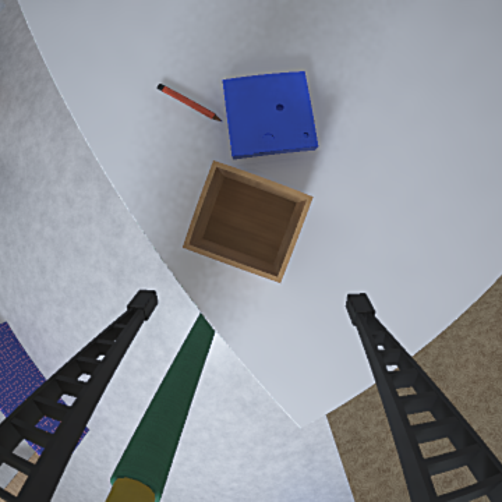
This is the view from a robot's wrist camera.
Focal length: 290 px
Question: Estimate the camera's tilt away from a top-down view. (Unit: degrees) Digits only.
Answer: 7

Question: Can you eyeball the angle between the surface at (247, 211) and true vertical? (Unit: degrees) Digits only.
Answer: 90

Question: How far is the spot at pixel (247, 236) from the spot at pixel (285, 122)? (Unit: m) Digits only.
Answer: 0.123

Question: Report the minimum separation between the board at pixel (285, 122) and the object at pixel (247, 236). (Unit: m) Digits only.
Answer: 0.016

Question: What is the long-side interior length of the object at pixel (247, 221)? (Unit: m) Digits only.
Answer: 0.079

